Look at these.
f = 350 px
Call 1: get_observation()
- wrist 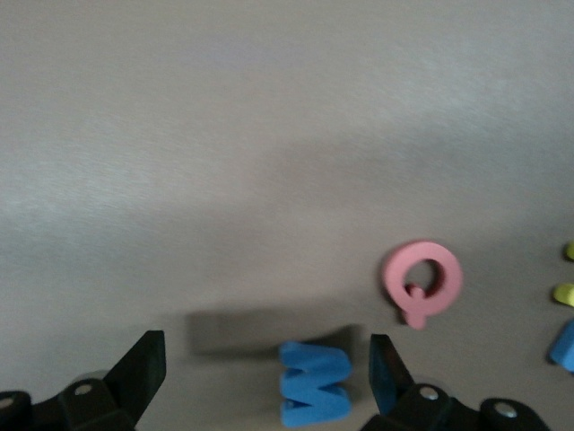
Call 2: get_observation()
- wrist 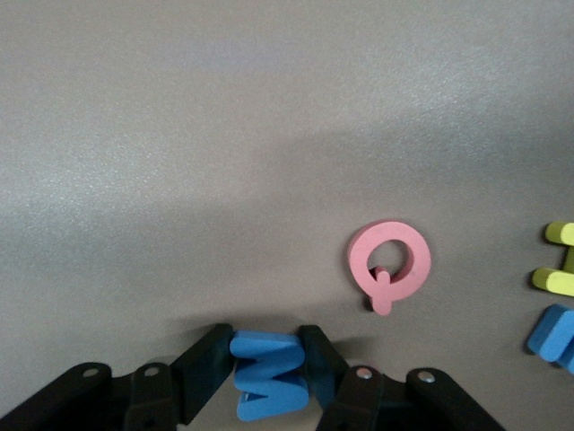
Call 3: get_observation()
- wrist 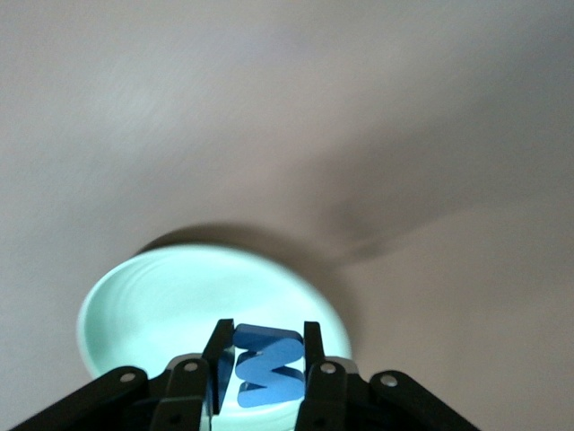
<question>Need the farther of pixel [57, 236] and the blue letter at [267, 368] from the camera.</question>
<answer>pixel [57, 236]</answer>
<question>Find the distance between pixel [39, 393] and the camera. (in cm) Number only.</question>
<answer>32.7</answer>
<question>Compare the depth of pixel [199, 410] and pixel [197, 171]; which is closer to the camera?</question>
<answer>pixel [199, 410]</answer>
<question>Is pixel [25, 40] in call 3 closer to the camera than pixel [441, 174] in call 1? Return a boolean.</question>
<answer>False</answer>
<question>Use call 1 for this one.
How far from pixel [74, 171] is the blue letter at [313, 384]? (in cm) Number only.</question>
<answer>14.1</answer>
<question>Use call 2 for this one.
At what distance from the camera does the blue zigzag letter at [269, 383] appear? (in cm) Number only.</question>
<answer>14.4</answer>
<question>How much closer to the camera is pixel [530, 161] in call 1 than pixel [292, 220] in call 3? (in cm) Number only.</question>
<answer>8.3</answer>
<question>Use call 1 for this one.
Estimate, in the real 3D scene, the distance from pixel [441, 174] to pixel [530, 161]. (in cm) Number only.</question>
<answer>4.0</answer>
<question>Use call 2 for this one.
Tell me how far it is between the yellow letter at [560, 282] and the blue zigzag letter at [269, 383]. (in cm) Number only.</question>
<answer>12.4</answer>
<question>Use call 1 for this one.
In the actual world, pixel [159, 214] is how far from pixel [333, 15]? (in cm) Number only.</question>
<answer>11.1</answer>
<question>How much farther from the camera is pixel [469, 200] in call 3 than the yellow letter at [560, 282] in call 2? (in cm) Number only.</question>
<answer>8.3</answer>
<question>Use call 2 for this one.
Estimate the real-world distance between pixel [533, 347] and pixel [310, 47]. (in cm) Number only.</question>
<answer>15.6</answer>
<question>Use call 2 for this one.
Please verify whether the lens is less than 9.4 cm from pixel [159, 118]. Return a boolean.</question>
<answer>False</answer>
